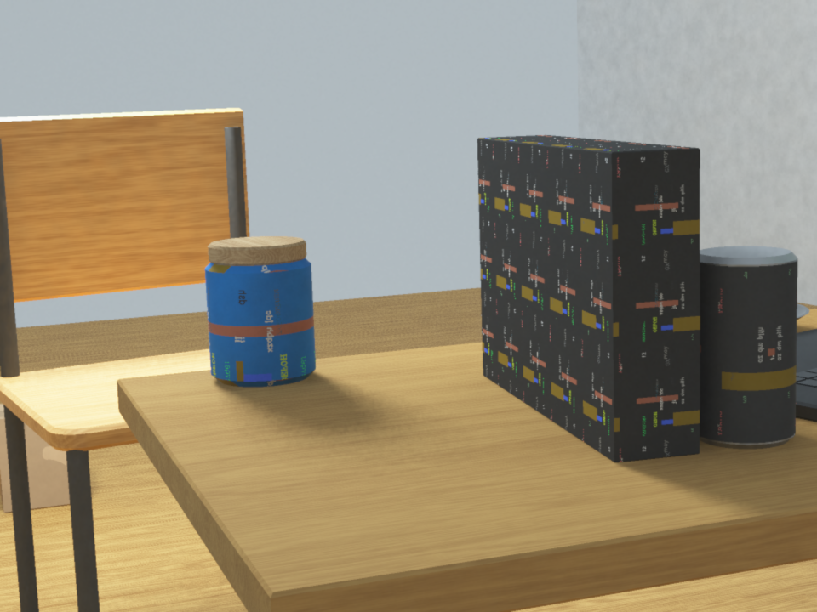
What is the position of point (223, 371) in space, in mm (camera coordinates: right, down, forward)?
(-148, 52, 1090)

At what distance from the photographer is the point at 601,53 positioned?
20.237 feet

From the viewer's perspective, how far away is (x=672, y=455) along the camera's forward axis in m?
0.85

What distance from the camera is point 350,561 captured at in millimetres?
684

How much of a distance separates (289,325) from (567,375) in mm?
265

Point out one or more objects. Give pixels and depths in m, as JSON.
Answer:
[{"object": "box", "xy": [594, 287], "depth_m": 0.852}, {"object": "can", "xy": [747, 346], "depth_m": 0.848}]

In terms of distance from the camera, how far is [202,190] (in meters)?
2.19

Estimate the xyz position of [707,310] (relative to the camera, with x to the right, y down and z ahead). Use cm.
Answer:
(18.8, 0.3, 85.8)

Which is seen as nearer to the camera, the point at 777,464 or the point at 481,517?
the point at 481,517

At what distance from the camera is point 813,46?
5.03 metres

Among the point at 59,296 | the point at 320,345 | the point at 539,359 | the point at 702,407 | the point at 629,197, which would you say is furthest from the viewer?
the point at 320,345

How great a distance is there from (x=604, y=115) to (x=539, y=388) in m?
5.37

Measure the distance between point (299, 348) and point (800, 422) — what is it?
15.46 inches

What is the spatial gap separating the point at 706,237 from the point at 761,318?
4.93 metres

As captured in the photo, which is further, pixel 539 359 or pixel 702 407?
pixel 539 359

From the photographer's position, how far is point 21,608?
7.007ft

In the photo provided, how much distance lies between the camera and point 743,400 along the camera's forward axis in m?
0.85

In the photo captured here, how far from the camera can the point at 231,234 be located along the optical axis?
2.22 metres
